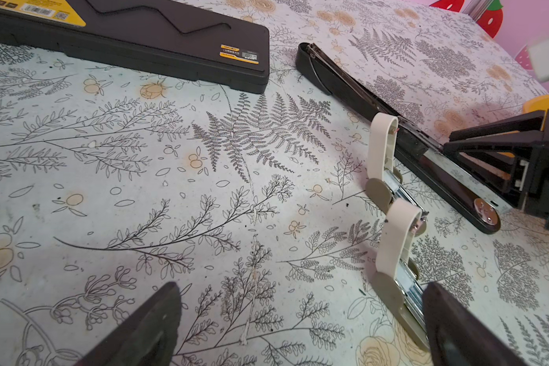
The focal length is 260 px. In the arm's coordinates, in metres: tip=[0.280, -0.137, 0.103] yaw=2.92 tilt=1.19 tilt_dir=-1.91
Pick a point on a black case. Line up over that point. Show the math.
Black case: at (112, 20)
Going straight down, the gripper lands at: (257, 335)
Error right in the image ≈ -0.163 m
Error up in the image ≈ 0.219 m
Image right, in the arm's axes = (cos(yaw), sin(yaw)) = (cos(2.92), sin(2.92)) = (-0.976, 0.220)
Image up, in the arm's axes = (-sin(yaw), cos(yaw)) = (-0.220, -0.976)
Move = error right × image right + error up × image up = -0.163 × (-0.976, 0.220) + 0.219 × (-0.220, -0.976) = (0.111, -0.250) m
Goal = tip + move = (0.280, -0.137) + (0.111, -0.250) = (0.391, -0.387) m
Length of the move = √(0.111² + (-0.250)²) = 0.274 m
Lined up before the move (within 0.02 m)? 0.274 ≥ 0.02, so no
